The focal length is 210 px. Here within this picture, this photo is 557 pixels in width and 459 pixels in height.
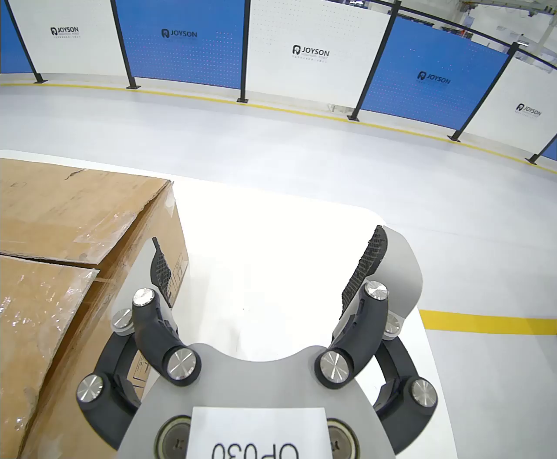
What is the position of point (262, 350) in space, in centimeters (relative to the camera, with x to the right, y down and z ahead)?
(-0.4, 16.6, 27.2)

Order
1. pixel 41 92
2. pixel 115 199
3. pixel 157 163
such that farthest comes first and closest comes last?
1. pixel 41 92
2. pixel 157 163
3. pixel 115 199

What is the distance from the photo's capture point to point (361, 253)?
0.398 meters

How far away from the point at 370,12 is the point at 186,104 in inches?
84.18

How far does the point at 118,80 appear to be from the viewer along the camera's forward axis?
2.499m

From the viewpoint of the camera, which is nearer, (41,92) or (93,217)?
(93,217)

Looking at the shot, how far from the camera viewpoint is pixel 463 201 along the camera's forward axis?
172.2 centimetres

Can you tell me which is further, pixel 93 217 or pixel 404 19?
pixel 404 19

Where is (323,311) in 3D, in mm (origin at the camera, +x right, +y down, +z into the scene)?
(88, 134, 314)

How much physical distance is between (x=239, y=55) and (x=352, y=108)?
4.941ft

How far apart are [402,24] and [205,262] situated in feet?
9.978

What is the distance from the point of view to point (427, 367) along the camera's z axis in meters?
0.274

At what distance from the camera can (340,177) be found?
1.707 meters

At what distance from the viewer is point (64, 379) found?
12.5 cm

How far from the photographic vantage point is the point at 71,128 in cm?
173.9

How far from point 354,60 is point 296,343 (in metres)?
2.922

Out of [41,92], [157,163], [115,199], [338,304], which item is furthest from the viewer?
[41,92]

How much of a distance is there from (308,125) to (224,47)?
125.6 centimetres

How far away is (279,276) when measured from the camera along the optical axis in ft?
1.141

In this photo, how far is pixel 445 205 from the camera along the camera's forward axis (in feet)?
5.375

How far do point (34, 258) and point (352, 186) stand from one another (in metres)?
1.759

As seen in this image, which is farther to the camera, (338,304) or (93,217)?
(338,304)

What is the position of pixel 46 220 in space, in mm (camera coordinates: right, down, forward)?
(-200, -3, 185)
